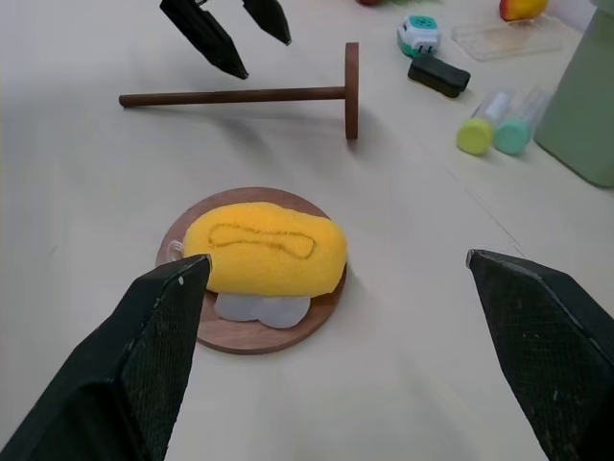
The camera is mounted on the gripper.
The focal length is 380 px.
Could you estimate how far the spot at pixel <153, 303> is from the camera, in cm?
About 7.0 cm.

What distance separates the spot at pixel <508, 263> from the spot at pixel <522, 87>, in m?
That's roughly 0.464 m.

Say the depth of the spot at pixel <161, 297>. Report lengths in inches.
Around 2.8 in.

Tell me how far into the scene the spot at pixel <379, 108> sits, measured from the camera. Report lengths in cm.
About 41.6 cm.

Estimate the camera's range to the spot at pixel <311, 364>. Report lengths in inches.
Estimated at 9.4 in.

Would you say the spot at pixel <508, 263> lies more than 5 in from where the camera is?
no

